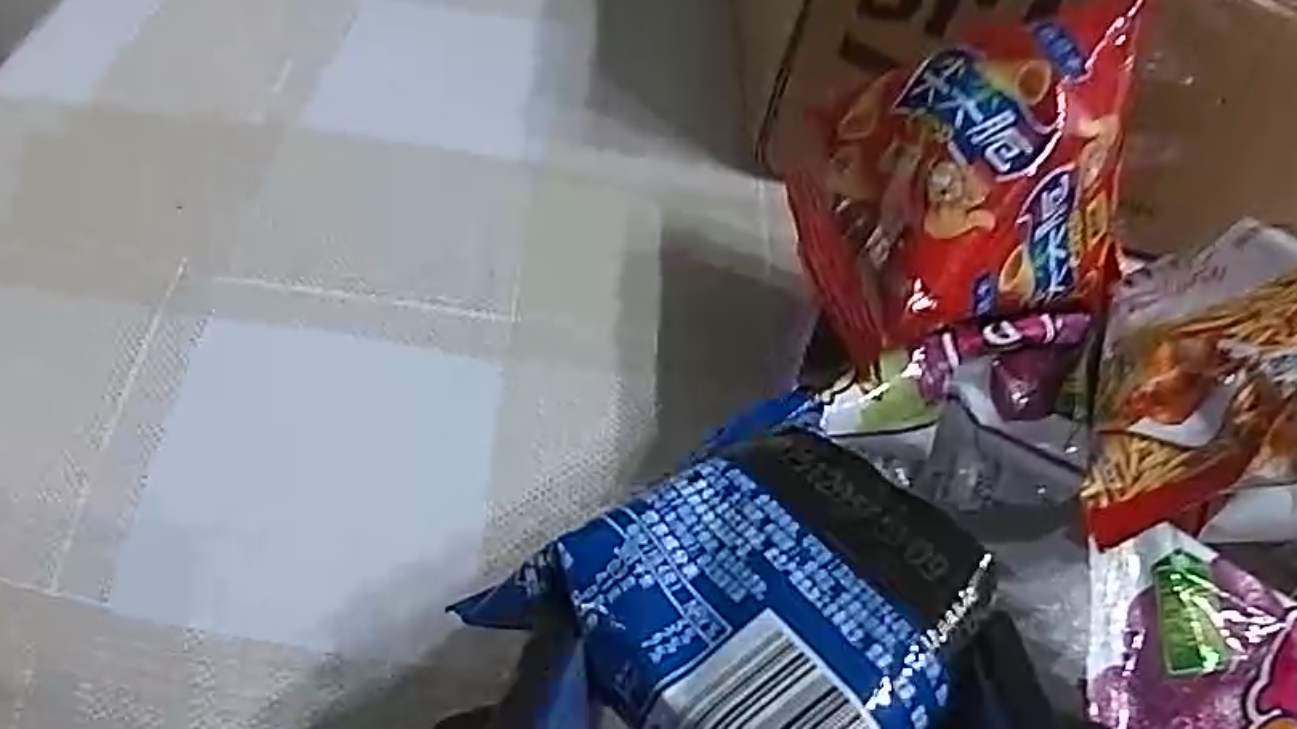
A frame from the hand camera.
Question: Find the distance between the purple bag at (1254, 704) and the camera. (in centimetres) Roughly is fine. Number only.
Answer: 18

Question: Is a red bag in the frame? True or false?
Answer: true

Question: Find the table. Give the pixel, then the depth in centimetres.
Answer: (196, 271), 23 cm

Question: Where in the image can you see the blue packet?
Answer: (773, 640)

